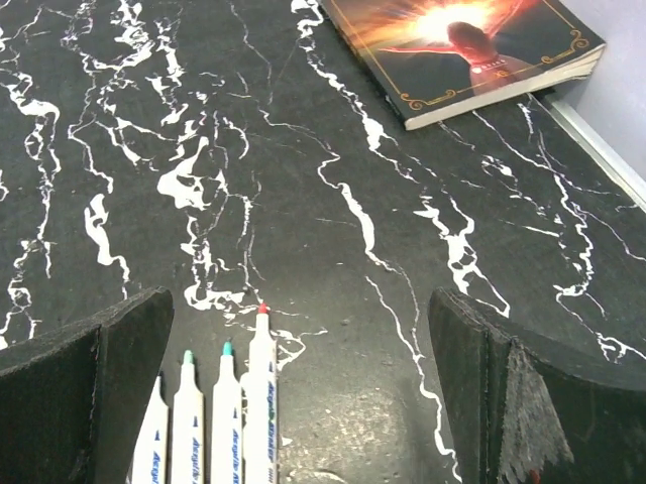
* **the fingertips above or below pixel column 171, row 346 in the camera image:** above
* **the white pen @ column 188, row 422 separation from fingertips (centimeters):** 9.0
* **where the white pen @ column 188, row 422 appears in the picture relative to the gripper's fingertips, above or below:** below
